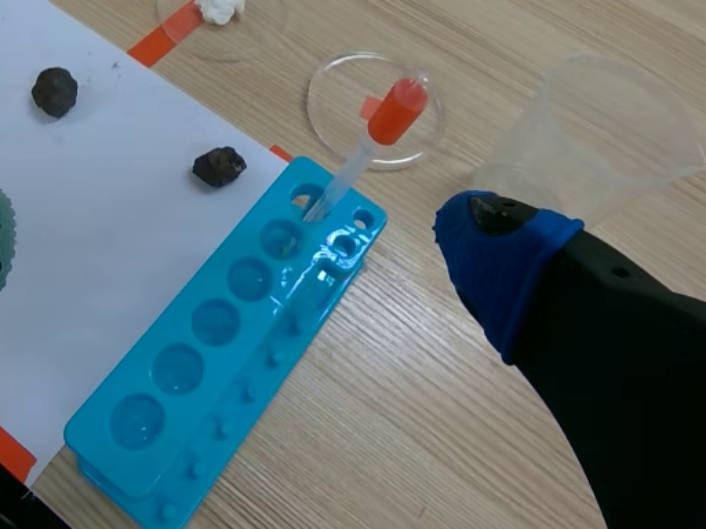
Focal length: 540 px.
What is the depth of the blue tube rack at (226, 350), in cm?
20.6
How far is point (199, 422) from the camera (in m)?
0.19
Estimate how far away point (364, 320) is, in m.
0.30
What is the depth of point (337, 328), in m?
0.29
